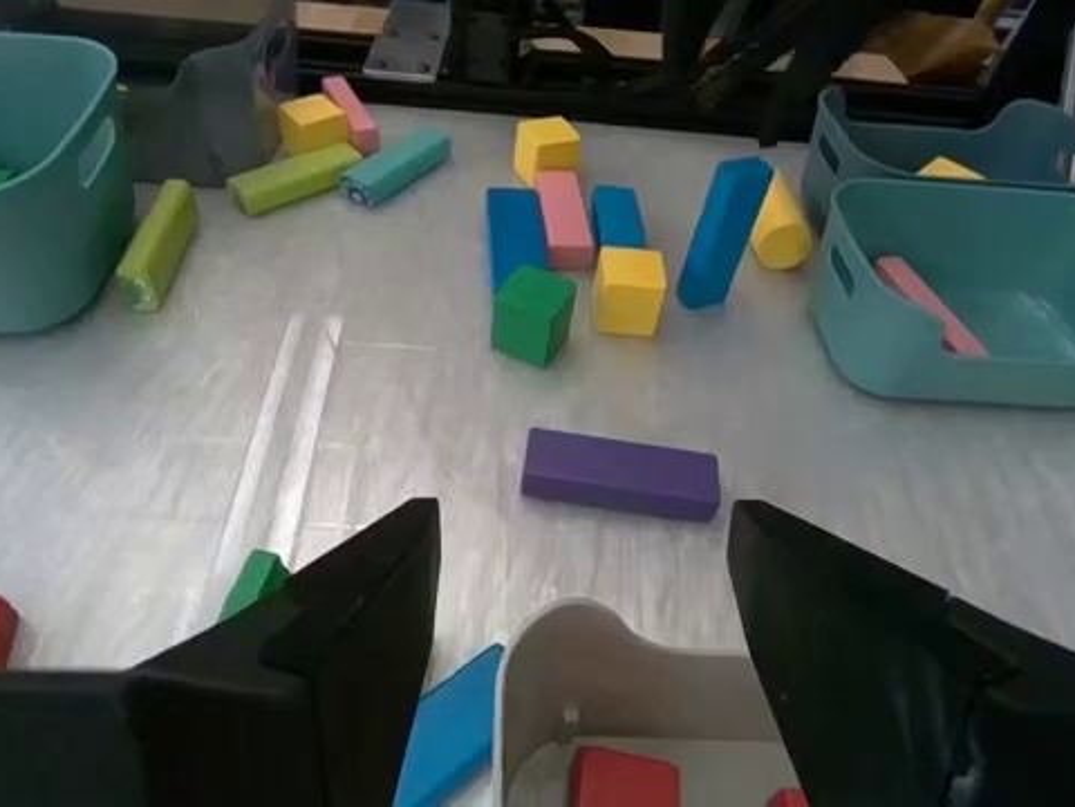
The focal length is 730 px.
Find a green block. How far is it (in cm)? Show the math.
Pixel: (538, 292)
Edges: (523, 358), (540, 270)
Size in the image = √((540 − 523)² + (358 − 270)²) = 90 px
True size ≈ 4.1 cm
Depth = focal length × true size / size in the image = 730 × 4.1 / 90 = 33.3 cm
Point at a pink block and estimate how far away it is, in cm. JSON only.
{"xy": [558, 182], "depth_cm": 41.7}
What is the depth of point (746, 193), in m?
0.33
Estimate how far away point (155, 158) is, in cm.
39.5
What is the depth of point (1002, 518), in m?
0.30
